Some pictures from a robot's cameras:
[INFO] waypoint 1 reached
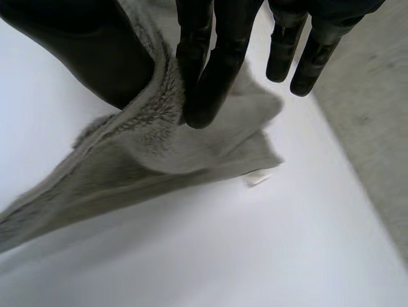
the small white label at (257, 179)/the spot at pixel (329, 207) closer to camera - the small white label at (257, 179)
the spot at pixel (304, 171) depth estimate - 18.8 inches
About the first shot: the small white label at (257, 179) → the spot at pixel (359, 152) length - 13.9 inches
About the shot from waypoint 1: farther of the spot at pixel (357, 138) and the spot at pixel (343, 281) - the spot at pixel (357, 138)
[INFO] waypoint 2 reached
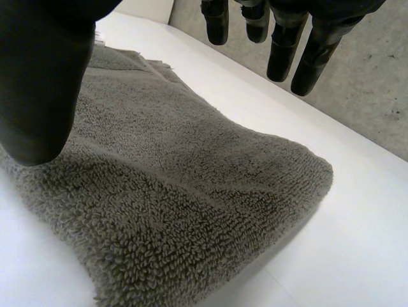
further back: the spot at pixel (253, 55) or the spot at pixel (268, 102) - the spot at pixel (253, 55)
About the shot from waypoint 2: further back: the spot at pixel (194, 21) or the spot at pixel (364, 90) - the spot at pixel (194, 21)
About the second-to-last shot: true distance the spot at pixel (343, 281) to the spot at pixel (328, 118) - 15.2 inches
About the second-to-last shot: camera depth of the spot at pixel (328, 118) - 25.1 inches
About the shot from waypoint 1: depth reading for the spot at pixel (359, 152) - 23.3 inches
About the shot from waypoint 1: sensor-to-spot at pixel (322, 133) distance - 23.7 inches
